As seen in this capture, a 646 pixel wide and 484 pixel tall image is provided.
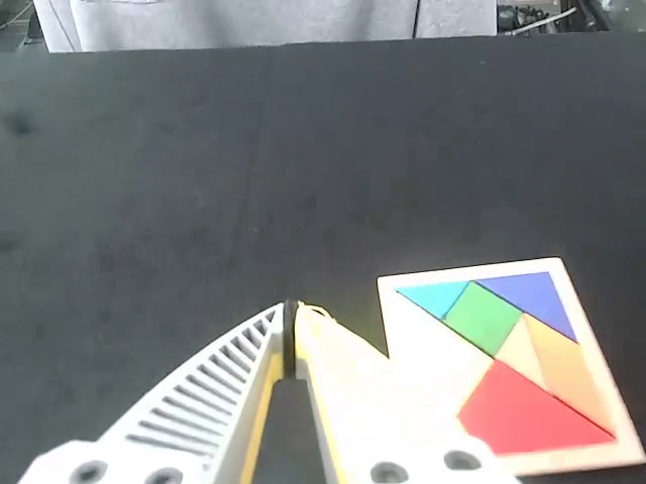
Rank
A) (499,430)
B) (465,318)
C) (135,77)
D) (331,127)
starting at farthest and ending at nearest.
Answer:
(135,77) > (331,127) > (465,318) > (499,430)

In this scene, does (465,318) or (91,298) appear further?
(91,298)

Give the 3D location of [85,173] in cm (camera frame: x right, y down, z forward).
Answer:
(-19.3, -5.3, 39.2)

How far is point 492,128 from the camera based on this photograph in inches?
14.36

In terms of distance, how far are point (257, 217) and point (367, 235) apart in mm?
85

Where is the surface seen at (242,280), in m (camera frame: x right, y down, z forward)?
(-0.048, 0.031, 0.318)

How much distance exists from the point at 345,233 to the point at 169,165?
0.166 meters

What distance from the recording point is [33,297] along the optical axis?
333 millimetres

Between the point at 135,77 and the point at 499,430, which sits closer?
the point at 499,430

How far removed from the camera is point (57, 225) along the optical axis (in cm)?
36.6

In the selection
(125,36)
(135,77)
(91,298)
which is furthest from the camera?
(125,36)

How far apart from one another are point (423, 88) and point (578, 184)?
150 mm

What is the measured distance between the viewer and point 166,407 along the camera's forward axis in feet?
0.285

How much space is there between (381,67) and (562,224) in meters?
0.212

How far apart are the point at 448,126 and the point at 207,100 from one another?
0.707ft

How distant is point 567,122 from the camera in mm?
359

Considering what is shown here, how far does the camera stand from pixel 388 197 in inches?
13.55

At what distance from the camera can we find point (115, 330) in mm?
311

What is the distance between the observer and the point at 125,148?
1.319 feet

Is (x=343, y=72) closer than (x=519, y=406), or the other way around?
(x=519, y=406)

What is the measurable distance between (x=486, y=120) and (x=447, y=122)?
1.17 inches

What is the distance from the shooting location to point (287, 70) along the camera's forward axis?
433mm

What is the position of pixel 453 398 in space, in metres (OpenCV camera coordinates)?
(0.080, 0.092, 0.262)
